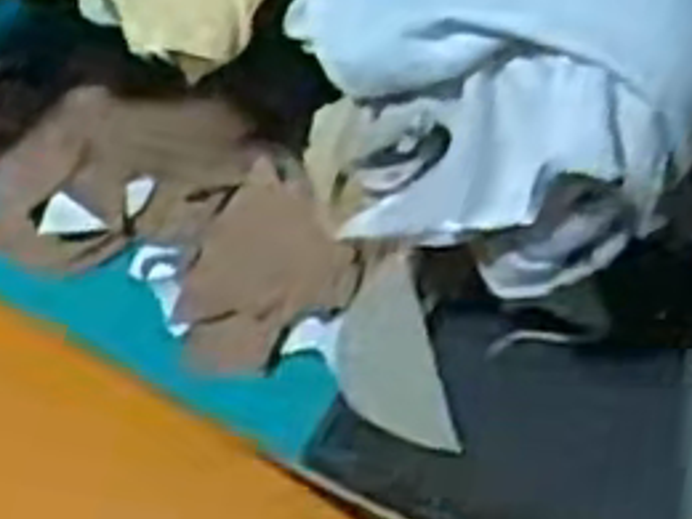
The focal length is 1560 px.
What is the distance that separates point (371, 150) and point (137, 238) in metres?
0.280

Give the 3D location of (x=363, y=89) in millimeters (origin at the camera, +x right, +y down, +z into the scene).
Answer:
(7, -70, 640)

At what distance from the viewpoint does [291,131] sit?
0.969 m

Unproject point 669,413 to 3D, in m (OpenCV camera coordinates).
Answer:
(0.175, 0.083, 0.858)

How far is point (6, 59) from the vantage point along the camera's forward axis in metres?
0.942

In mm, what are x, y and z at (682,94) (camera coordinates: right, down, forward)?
(125, -61, 580)

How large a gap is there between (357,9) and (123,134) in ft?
1.134

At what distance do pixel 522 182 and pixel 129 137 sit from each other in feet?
1.275

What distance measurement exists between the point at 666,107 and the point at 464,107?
8.4 centimetres

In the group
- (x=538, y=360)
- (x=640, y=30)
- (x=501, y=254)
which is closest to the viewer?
(x=640, y=30)

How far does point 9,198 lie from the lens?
916 mm

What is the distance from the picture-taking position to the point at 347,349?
2.840 ft

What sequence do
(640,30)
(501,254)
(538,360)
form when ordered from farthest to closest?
1. (538,360)
2. (501,254)
3. (640,30)

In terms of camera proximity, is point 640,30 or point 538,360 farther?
point 538,360

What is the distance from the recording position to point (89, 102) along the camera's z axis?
3.060 feet

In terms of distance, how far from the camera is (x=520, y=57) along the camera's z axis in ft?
1.970

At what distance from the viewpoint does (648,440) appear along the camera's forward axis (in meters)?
0.851

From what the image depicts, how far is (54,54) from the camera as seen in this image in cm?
94.2

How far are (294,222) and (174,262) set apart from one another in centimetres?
8.1

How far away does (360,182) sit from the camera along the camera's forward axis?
68.6 centimetres

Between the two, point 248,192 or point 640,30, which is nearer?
point 640,30

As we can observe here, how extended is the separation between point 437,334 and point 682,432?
0.142m

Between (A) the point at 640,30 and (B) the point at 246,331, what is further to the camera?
(B) the point at 246,331
